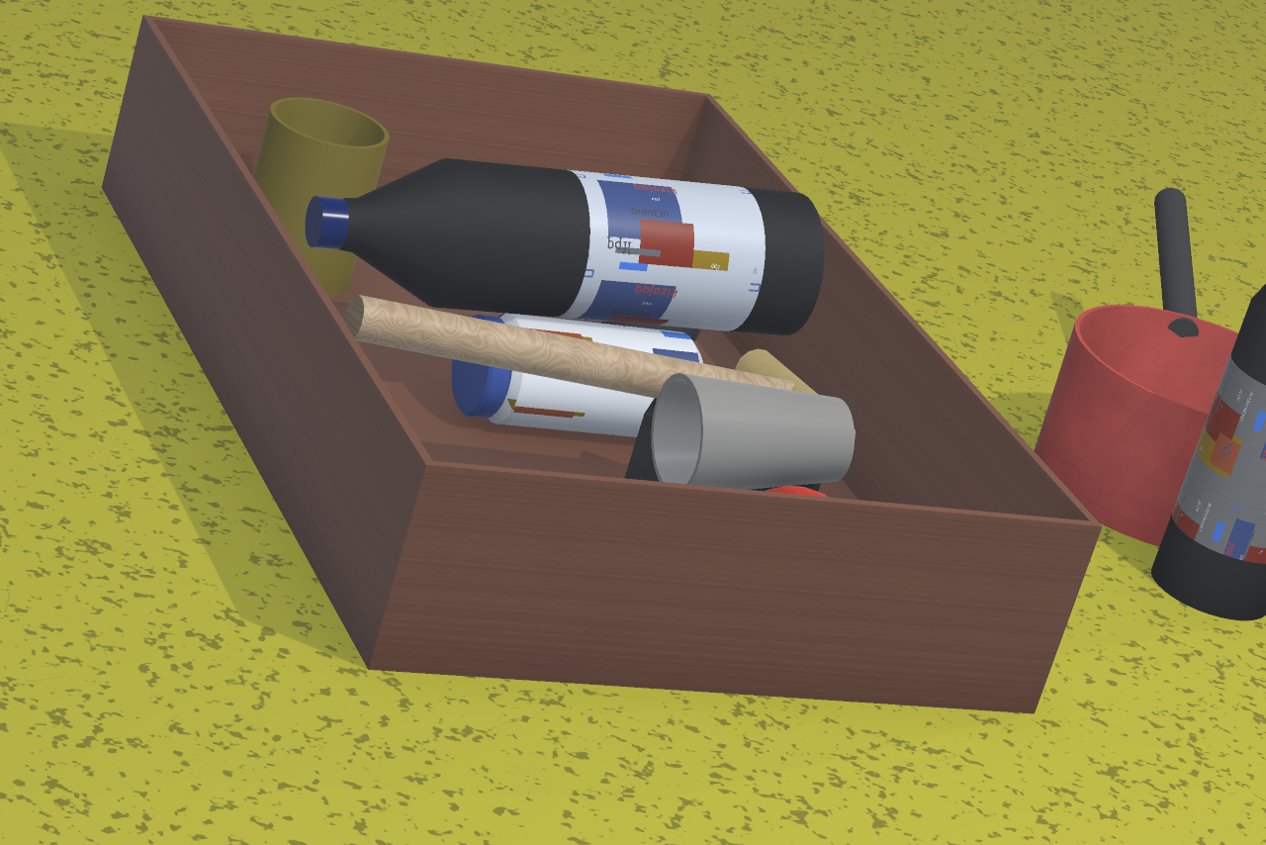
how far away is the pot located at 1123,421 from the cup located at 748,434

0.37m

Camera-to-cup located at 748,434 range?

2.13m

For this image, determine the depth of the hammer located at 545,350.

2.17m

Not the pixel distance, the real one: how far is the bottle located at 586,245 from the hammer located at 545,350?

0.12m

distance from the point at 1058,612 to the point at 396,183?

0.46m

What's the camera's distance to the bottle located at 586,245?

2.27m

